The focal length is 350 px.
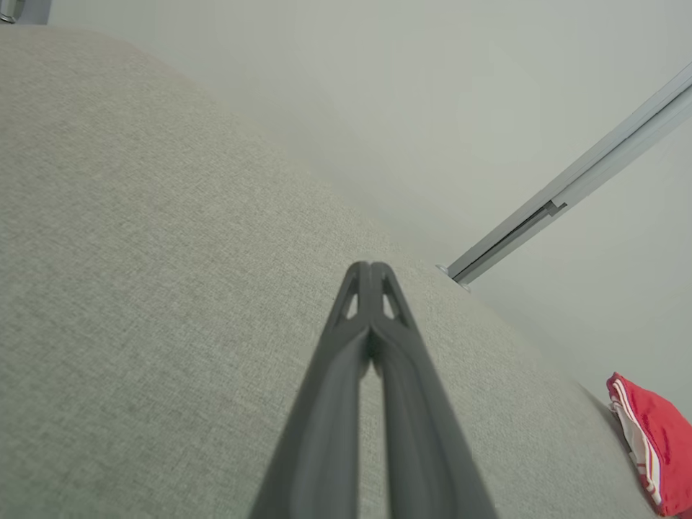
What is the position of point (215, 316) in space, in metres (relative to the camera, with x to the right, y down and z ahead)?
(-0.073, 0.032, 0.209)

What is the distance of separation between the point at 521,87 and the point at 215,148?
0.521 meters

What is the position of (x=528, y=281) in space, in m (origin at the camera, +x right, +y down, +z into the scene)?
(0.407, 0.048, 0.754)

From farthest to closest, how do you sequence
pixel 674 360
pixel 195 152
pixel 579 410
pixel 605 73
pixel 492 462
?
pixel 674 360 > pixel 605 73 > pixel 579 410 > pixel 195 152 > pixel 492 462

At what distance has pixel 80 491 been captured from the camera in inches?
5.32

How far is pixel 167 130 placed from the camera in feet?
0.998

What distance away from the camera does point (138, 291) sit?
194 millimetres

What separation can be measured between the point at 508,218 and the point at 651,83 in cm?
32.1

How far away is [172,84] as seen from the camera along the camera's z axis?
0.375 meters

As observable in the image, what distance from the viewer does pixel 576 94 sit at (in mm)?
552

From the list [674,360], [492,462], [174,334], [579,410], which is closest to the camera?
[174,334]

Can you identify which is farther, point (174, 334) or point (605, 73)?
point (605, 73)

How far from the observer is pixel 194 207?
0.257 metres

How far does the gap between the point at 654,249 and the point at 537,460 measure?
2.002ft

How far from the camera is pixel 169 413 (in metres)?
0.166

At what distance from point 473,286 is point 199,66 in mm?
731

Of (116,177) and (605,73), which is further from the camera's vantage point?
(605,73)

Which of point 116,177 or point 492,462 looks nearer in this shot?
point 116,177

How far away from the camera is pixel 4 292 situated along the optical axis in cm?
16.1

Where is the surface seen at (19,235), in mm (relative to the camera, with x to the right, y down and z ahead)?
(-157, -12, 180)

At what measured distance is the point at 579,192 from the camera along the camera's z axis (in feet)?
2.069

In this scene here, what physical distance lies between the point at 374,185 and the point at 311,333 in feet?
1.755

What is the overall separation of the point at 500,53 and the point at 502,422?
562 millimetres
